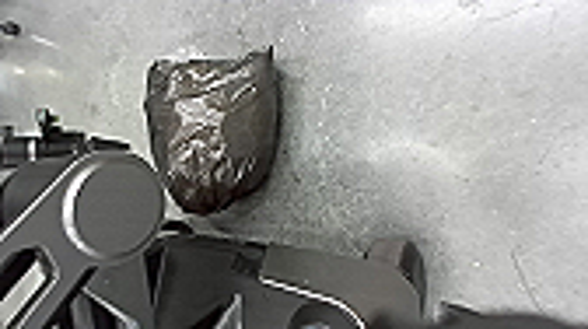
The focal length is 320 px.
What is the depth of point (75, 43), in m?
1.263
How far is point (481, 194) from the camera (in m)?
0.505
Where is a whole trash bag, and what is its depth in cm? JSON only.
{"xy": [211, 131], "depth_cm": 57.8}
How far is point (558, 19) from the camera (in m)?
0.455
